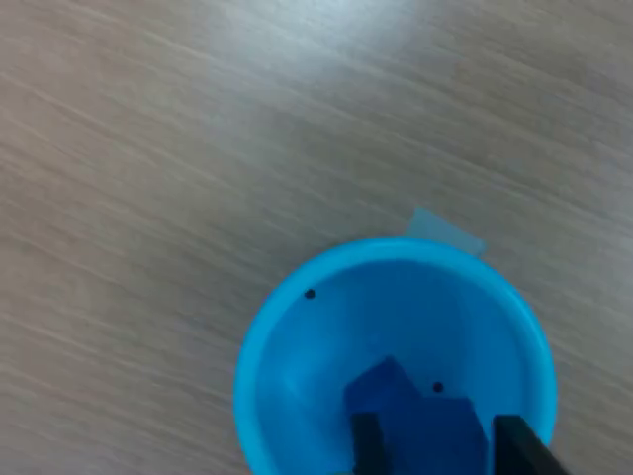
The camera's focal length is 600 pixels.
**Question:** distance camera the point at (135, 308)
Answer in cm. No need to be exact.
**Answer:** 26 centimeters

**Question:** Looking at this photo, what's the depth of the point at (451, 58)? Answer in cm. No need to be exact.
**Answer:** 25 centimeters

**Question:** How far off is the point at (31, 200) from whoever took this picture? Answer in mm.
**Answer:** 254 millimeters

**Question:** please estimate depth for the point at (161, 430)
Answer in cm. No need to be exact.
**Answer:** 27 centimeters

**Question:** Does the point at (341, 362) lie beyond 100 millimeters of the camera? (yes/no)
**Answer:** yes

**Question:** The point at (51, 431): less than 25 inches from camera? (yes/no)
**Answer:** yes

